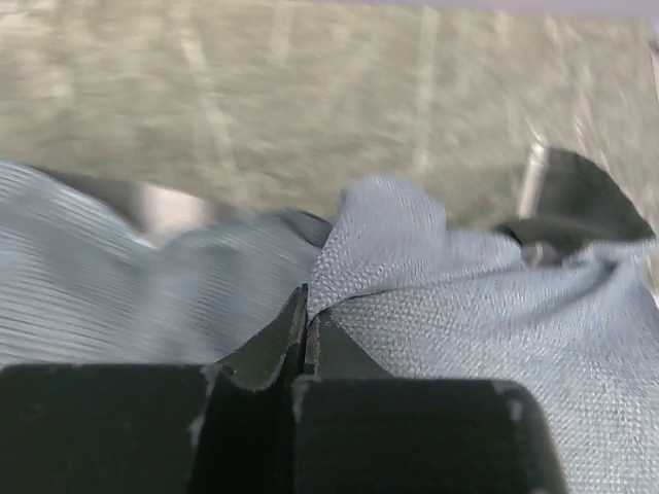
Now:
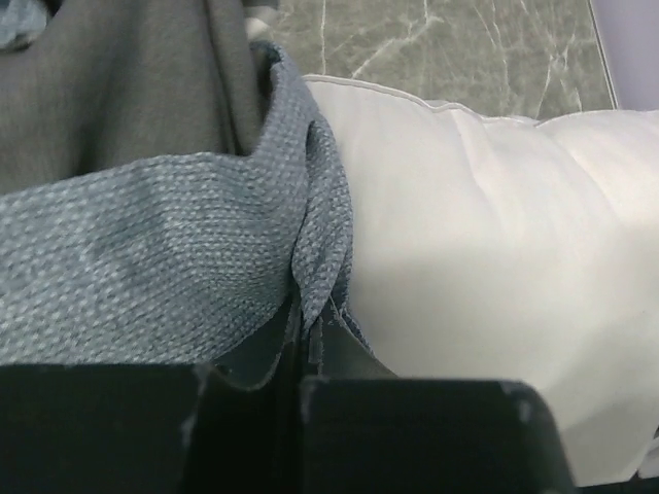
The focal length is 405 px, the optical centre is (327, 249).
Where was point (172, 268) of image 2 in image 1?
out of view
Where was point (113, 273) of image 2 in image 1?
out of view
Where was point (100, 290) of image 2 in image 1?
out of view
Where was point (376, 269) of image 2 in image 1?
out of view
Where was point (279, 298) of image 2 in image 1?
moved
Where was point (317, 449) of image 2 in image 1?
on the gripper
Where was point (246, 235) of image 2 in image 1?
out of view
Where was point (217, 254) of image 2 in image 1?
out of view
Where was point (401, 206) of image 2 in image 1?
out of view
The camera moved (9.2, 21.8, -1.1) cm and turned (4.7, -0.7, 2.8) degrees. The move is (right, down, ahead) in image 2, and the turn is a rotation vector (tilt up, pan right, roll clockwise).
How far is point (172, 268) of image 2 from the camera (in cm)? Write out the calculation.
Same point in image 1: out of view, so can't triangulate
Depth ~ 12.1 cm
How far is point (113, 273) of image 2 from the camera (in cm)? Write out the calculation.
Same point in image 1: out of view, so can't triangulate
Depth ~ 11.2 cm
